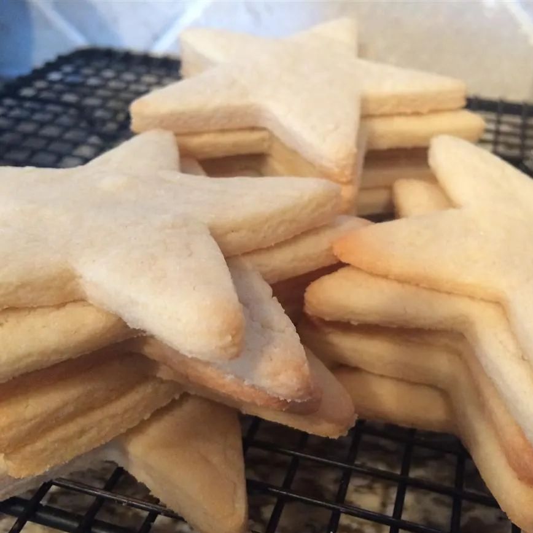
- What is the depth value of the pale baked cookie at pixel 271,106?
- Approximately 25.0 cm.
- Depth estimate for the surface at 420,136, please.
- Depth: 26.2 cm.
- what depth is the surface at 313,126 at
- It's about 24.1 cm away.
